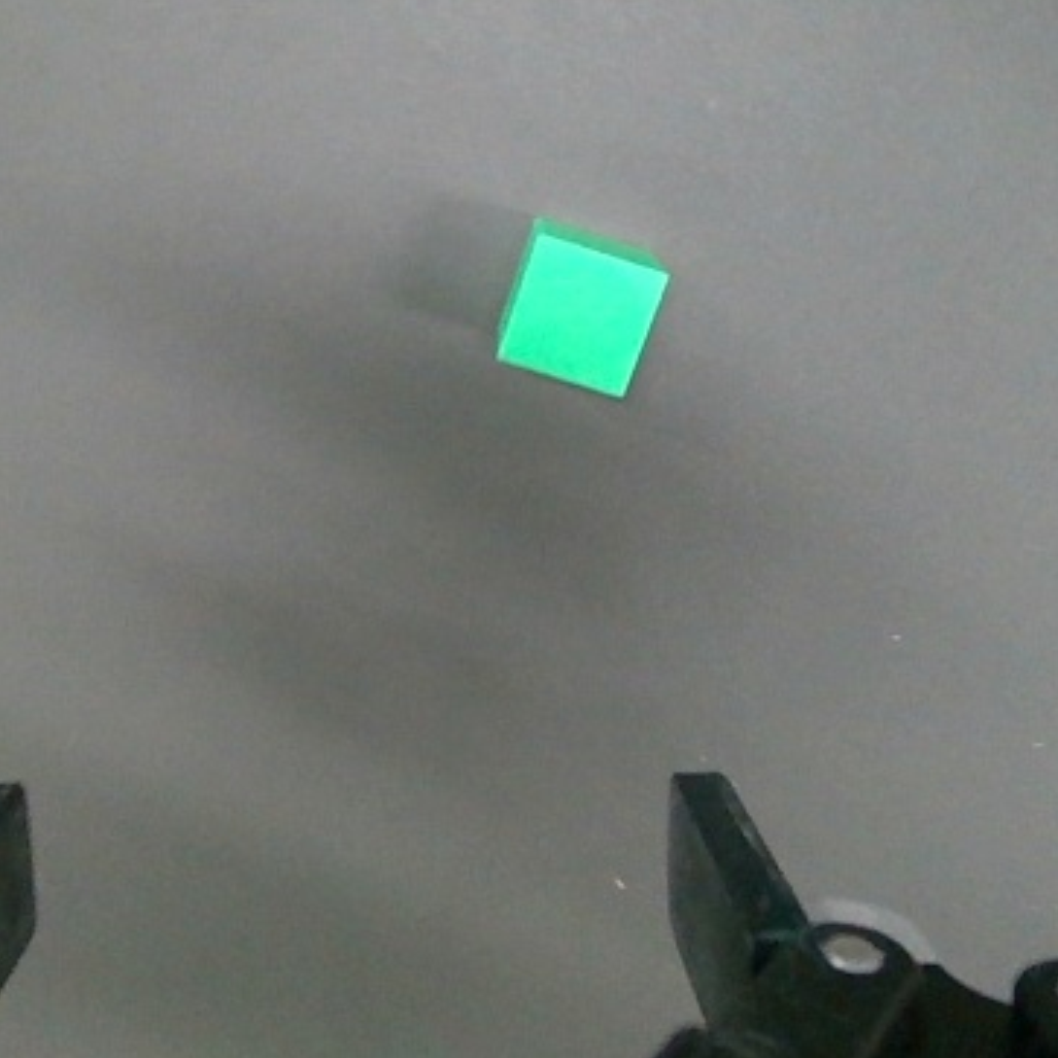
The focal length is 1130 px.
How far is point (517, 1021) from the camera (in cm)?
40.4
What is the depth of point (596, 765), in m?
0.37
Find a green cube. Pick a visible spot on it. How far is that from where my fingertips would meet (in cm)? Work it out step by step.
Where the fingertips would meet: at (355, 856), depth ≈ 16.4 cm
Green cube: at (587, 292), depth ≈ 29.5 cm
Ahead = object depth − fingertip depth = 29.5 − 16.4 = 13.1 cm
Right of the fingertips ≈ 5.2 cm
Down from the fingertips ≈ -9.8 cm
Distance = √(ahead² + right² + down²) = √(13.1² + 5.2² + (-9.8)²) = 17.2 cm
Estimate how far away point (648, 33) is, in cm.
30.6
